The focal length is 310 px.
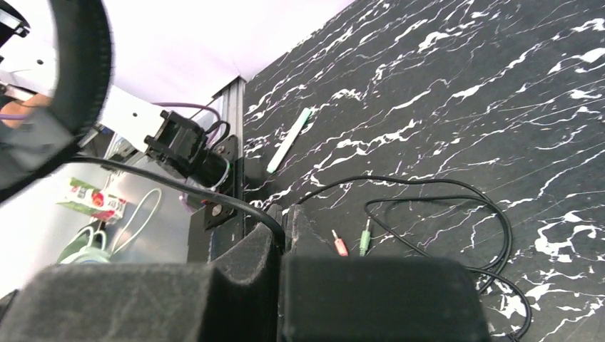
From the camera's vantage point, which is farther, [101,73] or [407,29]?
[407,29]

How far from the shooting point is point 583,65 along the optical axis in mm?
295

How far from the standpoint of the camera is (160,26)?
0.638m

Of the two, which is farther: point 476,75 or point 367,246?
point 476,75

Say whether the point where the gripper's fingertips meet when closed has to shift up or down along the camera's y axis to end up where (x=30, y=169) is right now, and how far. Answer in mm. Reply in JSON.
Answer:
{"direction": "up", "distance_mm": 20}

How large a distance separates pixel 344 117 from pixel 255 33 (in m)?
0.355

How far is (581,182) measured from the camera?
249mm

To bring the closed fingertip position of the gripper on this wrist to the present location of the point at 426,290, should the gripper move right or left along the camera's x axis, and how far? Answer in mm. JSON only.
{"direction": "right", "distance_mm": 20}

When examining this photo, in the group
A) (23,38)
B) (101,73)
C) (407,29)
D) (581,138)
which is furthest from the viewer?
(407,29)

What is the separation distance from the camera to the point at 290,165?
1.560ft

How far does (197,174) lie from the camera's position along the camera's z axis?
513 millimetres

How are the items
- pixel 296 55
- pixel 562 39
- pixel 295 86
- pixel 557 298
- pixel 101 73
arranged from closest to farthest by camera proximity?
pixel 101 73 < pixel 557 298 < pixel 562 39 < pixel 295 86 < pixel 296 55

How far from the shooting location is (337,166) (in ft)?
1.369

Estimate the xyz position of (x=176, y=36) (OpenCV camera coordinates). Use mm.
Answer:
(-272, -296, 660)

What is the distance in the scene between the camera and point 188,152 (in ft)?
1.552

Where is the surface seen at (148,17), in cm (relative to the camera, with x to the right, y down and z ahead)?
(-31.4, -31.9, 62.2)

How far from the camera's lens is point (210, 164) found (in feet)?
1.698

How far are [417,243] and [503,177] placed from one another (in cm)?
10.0

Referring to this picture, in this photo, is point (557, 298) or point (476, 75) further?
point (476, 75)

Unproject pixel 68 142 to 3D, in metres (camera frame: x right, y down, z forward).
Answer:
(-0.110, -0.015, 0.143)

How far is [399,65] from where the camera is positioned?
44.9 centimetres

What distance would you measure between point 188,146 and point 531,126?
433 millimetres

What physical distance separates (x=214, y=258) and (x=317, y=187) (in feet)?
0.647

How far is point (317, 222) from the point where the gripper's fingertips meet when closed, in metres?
0.243

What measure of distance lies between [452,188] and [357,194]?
106 mm

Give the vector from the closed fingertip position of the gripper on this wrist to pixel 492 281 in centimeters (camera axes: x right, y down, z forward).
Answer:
(16.0, 6.8, 9.6)

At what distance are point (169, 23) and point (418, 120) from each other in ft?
1.808
